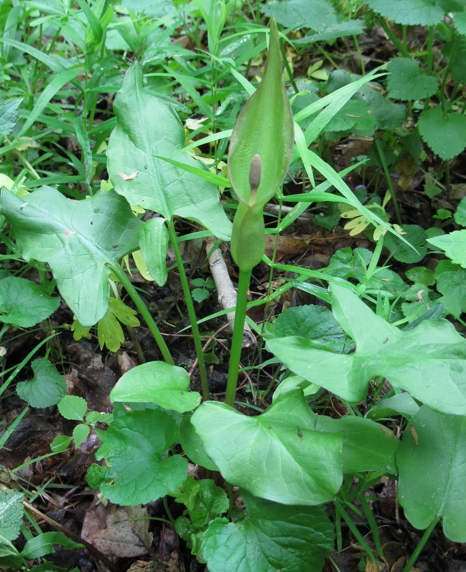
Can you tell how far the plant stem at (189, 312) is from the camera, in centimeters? approx. 63 centimeters
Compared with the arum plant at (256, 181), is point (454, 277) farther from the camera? yes
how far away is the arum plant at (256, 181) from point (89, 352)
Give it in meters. approx. 0.37 meters
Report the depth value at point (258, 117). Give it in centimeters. approx. 52 centimeters
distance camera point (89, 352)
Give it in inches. approx. 31 inches
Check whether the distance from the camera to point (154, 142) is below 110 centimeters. yes
